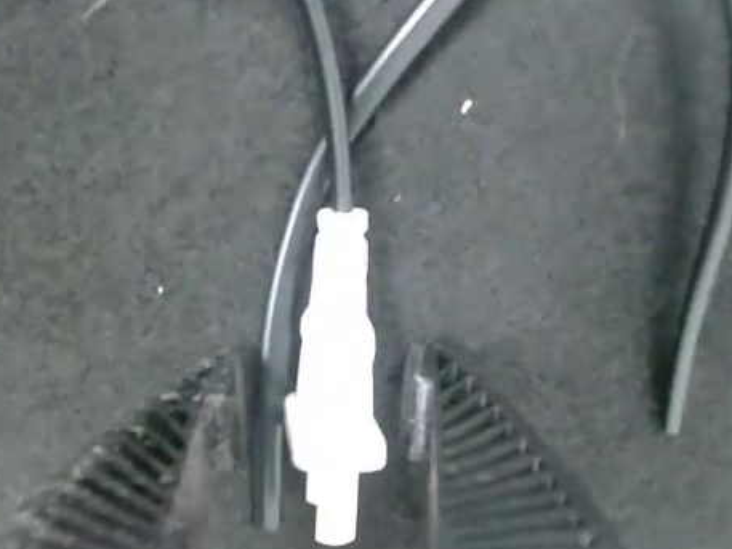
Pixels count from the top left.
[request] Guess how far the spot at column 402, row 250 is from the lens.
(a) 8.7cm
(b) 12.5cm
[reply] b
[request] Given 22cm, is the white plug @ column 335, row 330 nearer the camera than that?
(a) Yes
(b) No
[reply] a
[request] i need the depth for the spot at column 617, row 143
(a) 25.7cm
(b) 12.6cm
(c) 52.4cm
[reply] b
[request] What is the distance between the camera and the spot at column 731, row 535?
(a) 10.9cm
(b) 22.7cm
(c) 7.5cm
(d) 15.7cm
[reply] d
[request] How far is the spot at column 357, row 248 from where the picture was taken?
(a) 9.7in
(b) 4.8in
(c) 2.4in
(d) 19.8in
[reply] b
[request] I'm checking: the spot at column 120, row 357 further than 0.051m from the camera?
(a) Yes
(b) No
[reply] a
